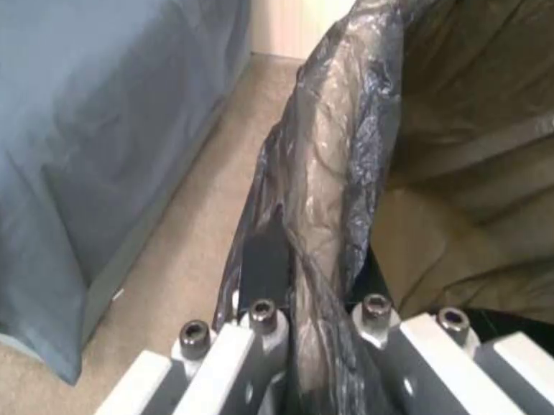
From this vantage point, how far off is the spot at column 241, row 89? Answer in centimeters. Roughly 96.0 centimeters
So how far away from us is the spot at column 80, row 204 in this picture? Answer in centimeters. Roughly 43.5 centimeters
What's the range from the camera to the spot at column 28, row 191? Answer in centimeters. Roughly 37.1 centimeters
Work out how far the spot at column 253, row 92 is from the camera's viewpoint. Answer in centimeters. Roughly 95.0 centimeters
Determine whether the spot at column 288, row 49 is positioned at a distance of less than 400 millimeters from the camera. No
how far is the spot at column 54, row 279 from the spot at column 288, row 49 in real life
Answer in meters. Roughly 0.787 meters
